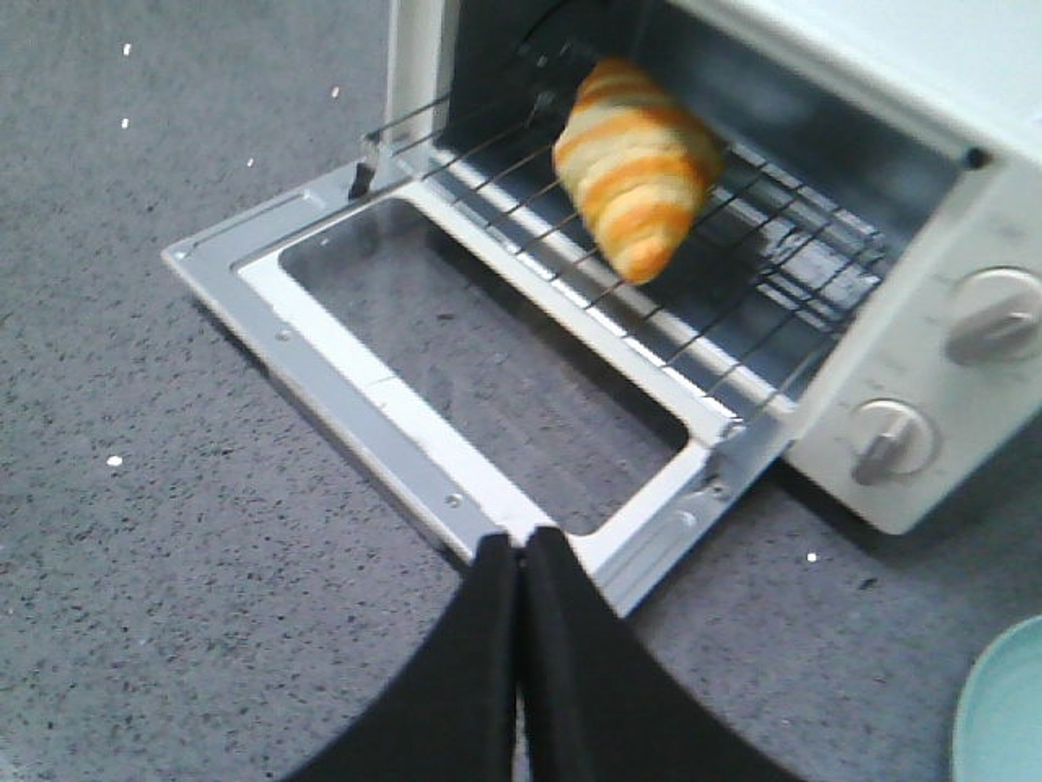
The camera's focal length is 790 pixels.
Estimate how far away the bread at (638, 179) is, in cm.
39.7
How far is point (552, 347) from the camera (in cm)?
44.5
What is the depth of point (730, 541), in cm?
38.3
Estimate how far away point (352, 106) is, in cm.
56.7
